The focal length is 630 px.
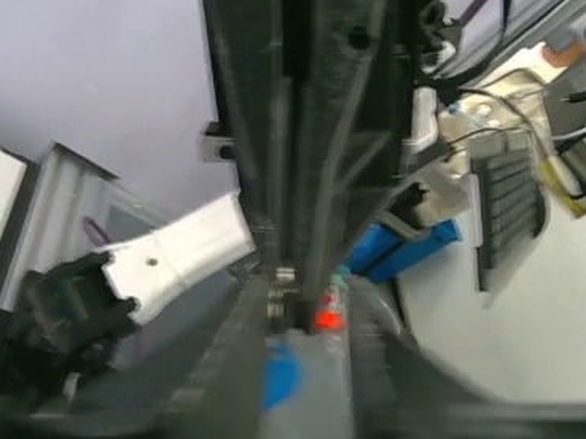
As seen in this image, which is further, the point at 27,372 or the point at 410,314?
the point at 410,314

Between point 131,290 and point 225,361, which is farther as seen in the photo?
point 131,290

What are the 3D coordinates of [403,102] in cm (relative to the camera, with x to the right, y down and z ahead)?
(3.8, -4.0, 21.1)

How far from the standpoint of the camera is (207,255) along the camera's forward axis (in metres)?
0.534

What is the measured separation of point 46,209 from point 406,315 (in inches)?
93.78

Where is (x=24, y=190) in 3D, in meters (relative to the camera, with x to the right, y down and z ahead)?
(-0.306, -0.034, 0.728)

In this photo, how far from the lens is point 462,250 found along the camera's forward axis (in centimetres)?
285.0

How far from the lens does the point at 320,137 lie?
0.166 metres

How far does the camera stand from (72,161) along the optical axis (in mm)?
806

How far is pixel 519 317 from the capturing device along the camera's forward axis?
8.185 ft

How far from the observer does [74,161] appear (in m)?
0.808

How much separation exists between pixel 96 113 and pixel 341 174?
64.7 centimetres

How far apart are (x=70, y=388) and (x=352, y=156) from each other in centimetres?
48.8

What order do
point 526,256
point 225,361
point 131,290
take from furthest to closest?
point 526,256 → point 131,290 → point 225,361

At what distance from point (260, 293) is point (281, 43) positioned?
7.4cm

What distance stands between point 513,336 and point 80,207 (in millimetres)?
2111

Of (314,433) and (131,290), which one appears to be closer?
(131,290)

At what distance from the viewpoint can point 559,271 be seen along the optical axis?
2.462 meters

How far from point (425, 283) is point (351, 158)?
2.815 m

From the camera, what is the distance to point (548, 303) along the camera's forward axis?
7.982ft

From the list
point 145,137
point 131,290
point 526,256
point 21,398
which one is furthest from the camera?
point 526,256

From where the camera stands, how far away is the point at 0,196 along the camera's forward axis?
696 mm

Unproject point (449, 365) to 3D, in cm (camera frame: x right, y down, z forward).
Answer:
(66.7, 61.8, 263.0)
